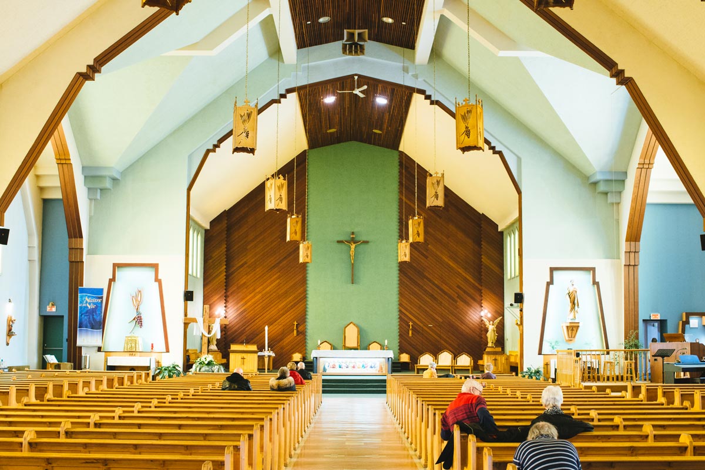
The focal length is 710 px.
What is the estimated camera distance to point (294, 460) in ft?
22.8

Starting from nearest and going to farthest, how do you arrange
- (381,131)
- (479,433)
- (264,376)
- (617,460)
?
(617,460) < (479,433) < (264,376) < (381,131)

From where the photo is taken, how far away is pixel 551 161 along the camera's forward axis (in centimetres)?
1545

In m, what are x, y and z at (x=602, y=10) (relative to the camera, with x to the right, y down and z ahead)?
(3.46, -3.10, 9.78)

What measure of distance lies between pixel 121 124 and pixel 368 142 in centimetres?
855

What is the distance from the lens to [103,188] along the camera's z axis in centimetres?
1504

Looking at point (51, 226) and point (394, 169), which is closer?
point (51, 226)

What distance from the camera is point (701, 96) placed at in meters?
9.09

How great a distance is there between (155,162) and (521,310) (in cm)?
851

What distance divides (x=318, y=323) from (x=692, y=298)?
969 centimetres

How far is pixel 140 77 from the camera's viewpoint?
13.1 m

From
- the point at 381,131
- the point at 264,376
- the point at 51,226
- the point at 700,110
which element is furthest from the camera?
the point at 381,131

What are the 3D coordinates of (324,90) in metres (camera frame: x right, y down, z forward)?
(-0.65, -3.36, 16.39)

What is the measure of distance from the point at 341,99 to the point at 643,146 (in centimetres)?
706

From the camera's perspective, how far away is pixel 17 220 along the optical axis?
51.1ft

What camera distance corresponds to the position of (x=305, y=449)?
7625 millimetres

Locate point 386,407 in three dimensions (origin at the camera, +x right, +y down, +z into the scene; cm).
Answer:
(61, 308, 1261)

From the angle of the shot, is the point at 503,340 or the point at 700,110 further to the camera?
the point at 503,340

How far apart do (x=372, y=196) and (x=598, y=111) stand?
27.1 ft

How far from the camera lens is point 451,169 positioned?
746 inches

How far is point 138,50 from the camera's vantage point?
10828mm

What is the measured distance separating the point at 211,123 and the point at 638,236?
9.39 m
